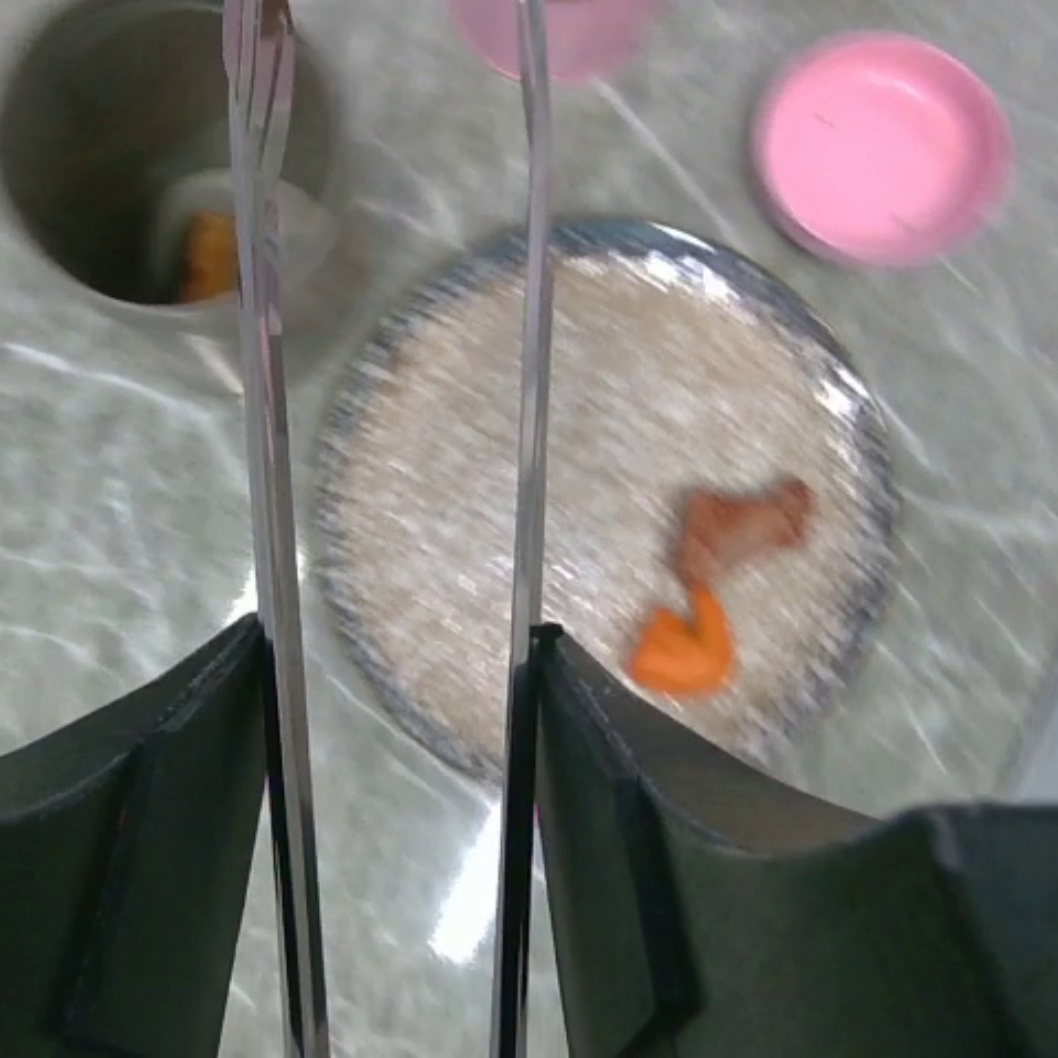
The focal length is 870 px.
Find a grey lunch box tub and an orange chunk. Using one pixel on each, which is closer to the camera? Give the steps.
Grey lunch box tub: at (155, 133), depth: about 33.4 cm
Orange chunk: at (684, 644), depth: about 39.6 cm
Depths: 33.4 < 39.6
Closer to the camera: grey lunch box tub
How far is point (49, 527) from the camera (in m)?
0.40
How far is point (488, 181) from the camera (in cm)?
41.2
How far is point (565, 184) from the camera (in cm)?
41.6
